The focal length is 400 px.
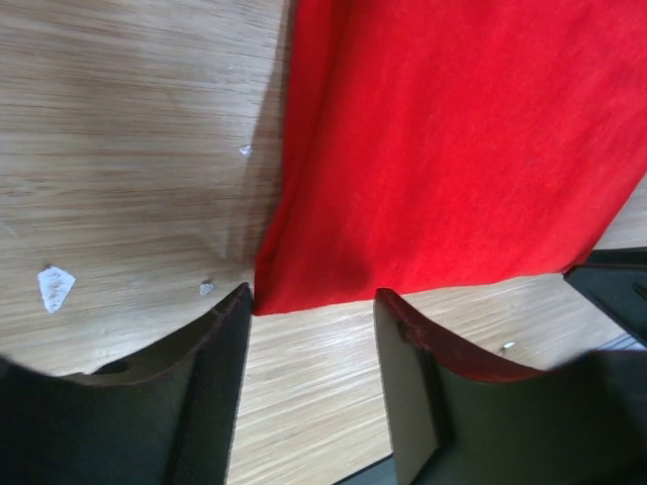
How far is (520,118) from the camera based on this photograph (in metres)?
0.17

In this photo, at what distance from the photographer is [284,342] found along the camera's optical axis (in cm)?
18.7

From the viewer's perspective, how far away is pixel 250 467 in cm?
22.9

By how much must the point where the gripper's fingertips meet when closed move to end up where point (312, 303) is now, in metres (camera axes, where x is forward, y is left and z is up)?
(0.009, 0.001, -0.005)

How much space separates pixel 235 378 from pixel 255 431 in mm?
117

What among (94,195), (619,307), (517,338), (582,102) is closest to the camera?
(94,195)

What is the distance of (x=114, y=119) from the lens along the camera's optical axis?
0.10 m

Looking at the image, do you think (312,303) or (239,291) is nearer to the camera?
(239,291)

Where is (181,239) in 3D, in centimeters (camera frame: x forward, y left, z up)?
(13.1, 4.7, 0.2)

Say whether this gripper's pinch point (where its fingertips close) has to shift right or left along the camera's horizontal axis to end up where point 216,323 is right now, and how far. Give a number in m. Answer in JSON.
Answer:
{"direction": "left", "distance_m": 0.025}

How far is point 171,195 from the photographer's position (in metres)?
0.12

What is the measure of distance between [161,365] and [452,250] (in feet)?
0.48

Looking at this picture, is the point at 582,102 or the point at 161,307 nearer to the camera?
the point at 161,307

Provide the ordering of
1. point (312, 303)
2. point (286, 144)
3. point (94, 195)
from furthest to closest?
point (312, 303) > point (286, 144) > point (94, 195)

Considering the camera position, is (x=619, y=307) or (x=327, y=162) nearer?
(x=327, y=162)

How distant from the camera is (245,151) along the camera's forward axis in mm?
127

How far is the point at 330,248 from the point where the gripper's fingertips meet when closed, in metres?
0.02

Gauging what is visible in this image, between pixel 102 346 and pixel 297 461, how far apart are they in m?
0.17

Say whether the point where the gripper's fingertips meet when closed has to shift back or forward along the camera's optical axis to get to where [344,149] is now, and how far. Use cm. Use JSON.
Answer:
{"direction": "back", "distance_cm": 2.2}

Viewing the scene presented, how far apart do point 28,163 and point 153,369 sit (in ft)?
0.22

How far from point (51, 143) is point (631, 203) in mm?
400

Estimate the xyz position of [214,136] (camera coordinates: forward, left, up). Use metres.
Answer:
(0.120, 0.033, 0.033)

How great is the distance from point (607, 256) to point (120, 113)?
0.32m

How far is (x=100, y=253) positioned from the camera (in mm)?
119

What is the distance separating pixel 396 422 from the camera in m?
0.10

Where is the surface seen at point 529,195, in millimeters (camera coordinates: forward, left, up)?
(195, -101, 24)

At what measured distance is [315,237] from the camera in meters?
0.14
